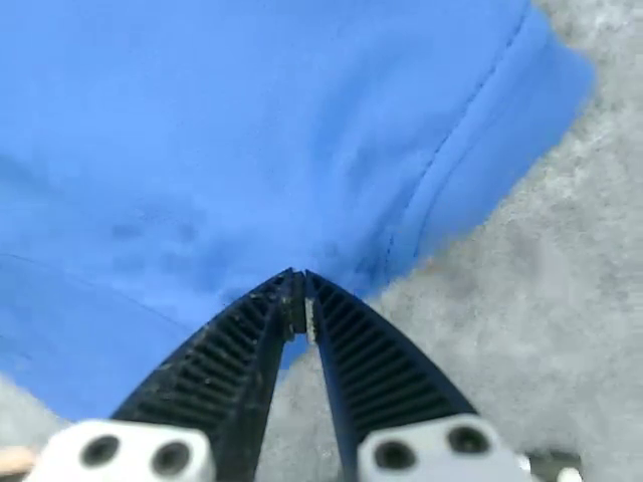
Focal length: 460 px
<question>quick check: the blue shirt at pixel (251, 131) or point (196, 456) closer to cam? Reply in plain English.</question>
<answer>Between point (196, 456) and the blue shirt at pixel (251, 131), the nearer to the camera turns out to be point (196, 456).</answer>
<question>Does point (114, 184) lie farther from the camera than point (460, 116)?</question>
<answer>yes</answer>
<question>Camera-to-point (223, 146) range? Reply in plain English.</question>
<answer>In this image, the depth of point (223, 146) is roughly 146 millimetres.</answer>
